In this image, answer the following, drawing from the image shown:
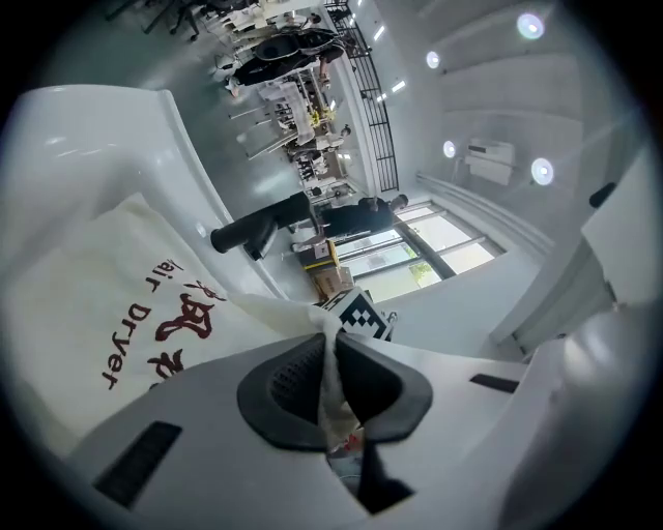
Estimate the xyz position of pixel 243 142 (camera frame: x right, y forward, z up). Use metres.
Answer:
(-0.932, 1.354, 1.293)

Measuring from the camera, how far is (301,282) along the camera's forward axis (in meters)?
2.12

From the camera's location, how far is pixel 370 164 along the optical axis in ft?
15.88

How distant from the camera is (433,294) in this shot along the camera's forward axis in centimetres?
223.5

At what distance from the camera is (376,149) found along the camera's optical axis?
4710mm

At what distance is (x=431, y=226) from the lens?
159.88 inches

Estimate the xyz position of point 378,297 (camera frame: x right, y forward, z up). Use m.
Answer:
(0.990, 2.944, -0.762)

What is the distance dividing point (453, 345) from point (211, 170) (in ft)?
10.51

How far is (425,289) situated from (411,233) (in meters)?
2.03

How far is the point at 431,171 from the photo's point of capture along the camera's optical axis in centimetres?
499.1

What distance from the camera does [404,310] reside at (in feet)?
7.34

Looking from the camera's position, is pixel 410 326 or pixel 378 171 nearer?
pixel 410 326

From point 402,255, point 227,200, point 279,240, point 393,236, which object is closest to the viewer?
point 227,200

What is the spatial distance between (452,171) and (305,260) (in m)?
5.92

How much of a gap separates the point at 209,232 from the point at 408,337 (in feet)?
8.13

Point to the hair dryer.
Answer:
(259, 229)

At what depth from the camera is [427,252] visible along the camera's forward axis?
128.26 inches
